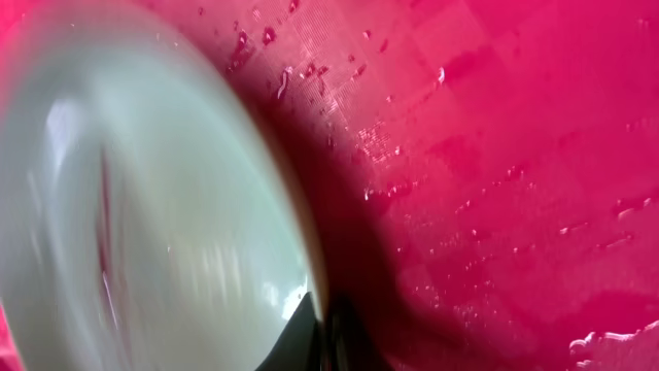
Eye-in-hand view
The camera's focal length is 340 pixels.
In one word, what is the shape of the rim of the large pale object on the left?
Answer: Curved
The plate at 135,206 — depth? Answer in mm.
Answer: 131 mm.
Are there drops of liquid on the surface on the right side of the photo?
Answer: Yes, there are drops of liquid on that surface.
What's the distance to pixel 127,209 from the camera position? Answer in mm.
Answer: 134 mm.
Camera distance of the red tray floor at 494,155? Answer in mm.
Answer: 75 mm.
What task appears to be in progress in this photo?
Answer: The gripper appears to be handling a pale dish over a wet surface.
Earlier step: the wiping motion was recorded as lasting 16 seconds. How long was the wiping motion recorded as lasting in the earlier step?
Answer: It lasted 16 seconds.
